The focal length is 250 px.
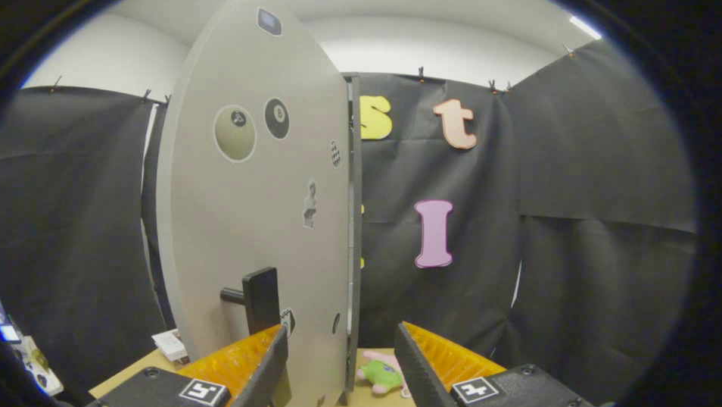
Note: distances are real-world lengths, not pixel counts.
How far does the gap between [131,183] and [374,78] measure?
1318 mm

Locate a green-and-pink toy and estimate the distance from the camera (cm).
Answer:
(382, 373), 56.5 cm

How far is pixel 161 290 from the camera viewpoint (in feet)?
2.923

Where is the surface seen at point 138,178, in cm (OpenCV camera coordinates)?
(-109.0, -20.6, 86.8)

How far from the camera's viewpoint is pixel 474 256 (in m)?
1.000

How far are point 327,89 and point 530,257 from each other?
3.599 feet

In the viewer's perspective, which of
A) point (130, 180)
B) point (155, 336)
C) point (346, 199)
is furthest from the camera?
point (130, 180)

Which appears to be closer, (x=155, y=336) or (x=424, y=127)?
(x=155, y=336)

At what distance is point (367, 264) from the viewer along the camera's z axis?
99.4 centimetres

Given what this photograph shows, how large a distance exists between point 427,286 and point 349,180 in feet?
2.509

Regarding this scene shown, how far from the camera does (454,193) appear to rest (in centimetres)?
101.8

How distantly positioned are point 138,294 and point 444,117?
1.761 meters

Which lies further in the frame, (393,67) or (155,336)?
(393,67)

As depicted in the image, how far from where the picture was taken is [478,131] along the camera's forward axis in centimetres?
103.8

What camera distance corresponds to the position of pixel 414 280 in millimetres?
993

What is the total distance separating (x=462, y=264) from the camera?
999 mm

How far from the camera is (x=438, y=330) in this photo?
0.987 metres

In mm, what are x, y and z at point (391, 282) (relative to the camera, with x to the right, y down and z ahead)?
(135, 375, 991)

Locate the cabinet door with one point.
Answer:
(256,221)
